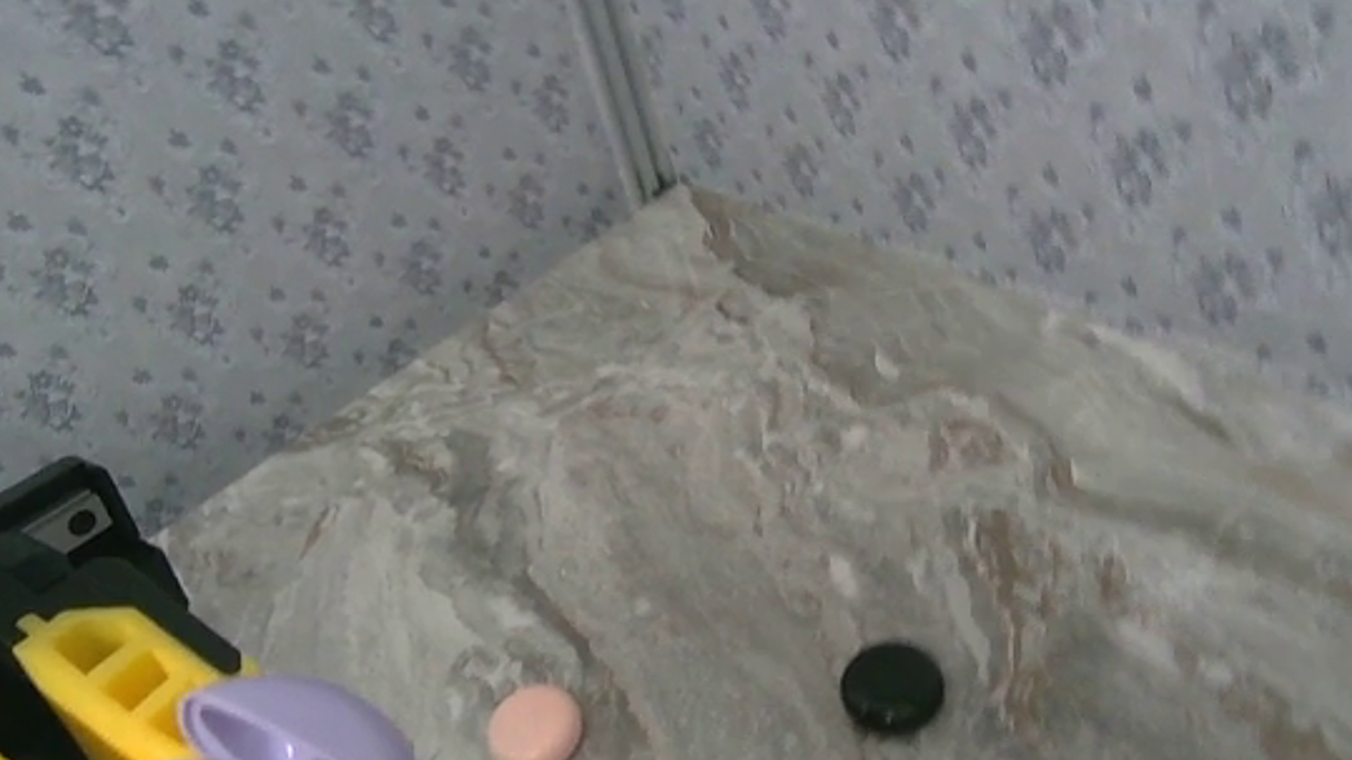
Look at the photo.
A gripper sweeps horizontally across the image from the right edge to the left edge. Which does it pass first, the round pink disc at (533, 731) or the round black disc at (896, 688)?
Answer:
the round black disc
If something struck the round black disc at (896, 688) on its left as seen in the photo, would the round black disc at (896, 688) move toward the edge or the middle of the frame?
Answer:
the edge
